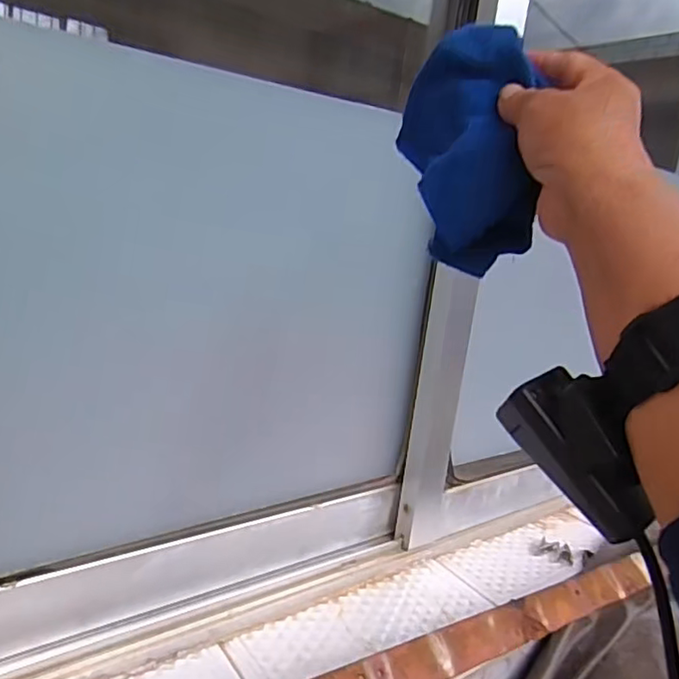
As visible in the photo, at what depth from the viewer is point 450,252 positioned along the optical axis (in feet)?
1.02

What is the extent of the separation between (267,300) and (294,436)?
0.459ft

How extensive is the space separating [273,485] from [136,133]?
1.137 ft

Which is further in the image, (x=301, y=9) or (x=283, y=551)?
(x=283, y=551)

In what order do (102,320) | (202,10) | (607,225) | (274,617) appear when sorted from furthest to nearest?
(274,617) > (102,320) > (202,10) > (607,225)

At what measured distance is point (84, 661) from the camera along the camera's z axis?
47.5 cm

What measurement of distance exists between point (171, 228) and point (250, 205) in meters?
0.07

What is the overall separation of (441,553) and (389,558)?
78 mm

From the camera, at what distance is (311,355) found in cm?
58.0

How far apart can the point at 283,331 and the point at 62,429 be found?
21.5 centimetres

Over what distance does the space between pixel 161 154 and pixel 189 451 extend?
0.888ft

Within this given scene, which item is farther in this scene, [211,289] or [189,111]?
[211,289]

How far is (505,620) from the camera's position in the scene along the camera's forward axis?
53.4 cm

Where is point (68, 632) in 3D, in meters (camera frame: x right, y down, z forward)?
(-0.228, 0.247, 0.490)

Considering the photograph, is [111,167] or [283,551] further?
[283,551]

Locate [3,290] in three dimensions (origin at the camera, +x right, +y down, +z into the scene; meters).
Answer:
(-0.259, -0.038, 0.450)

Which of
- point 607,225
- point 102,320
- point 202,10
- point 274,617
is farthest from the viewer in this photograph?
point 274,617

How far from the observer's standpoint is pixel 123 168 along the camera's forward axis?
0.48 meters

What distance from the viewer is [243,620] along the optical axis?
1.808 feet

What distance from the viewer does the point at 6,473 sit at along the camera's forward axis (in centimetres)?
46.8

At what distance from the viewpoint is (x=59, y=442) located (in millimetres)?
498

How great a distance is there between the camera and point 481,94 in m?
0.32

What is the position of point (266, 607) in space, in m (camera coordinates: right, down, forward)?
(-0.071, 0.262, 0.571)
